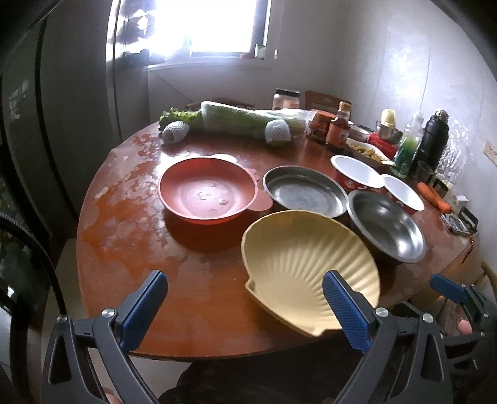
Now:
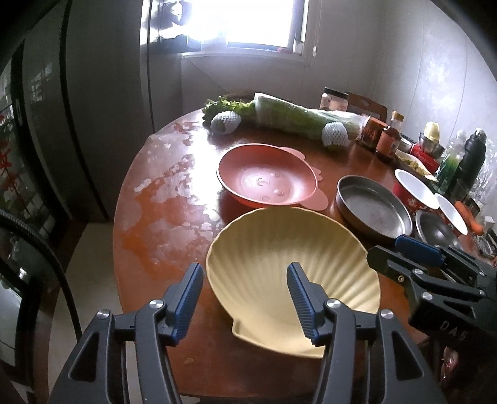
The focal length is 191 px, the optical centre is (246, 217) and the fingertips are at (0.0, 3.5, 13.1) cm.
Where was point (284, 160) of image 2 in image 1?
[221, 169]
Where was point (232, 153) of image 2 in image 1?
[170, 170]
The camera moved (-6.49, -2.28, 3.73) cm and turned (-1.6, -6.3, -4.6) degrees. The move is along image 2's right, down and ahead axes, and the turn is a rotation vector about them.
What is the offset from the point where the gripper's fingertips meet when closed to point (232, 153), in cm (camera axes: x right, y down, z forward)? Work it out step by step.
Match in image 1: (170, 170)
Lens distortion: too large to triangulate
Depth by eye ≈ 27.4 cm
Right of the camera ≈ -2.2 cm
Down from the camera ≈ -9.6 cm
Offset = (right, down, depth) - fingertips = (-2.2, -9.6, 27.4) - (0.0, 3.5, 13.1) = (-2.2, -13.1, 14.3) cm
Between the fingers? no
